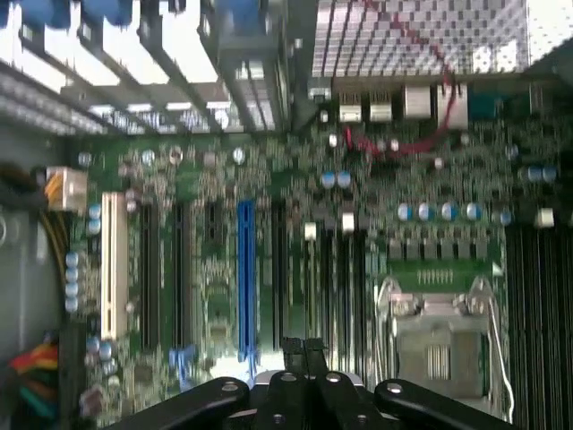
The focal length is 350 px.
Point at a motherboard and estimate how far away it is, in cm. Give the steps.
Pixel: (219, 246)
Endpoints: (66, 277), (505, 267)
Apparent span = √((505 - 66)² + (277 - 267)²) = 439 px
Real span ≈ 27.1 cm
Depth = focal length × real span / apparent span = 350 × 27.1 / 439 = 21.6 cm
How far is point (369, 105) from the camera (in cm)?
21.3
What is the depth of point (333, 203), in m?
0.220
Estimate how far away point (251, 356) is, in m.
0.208
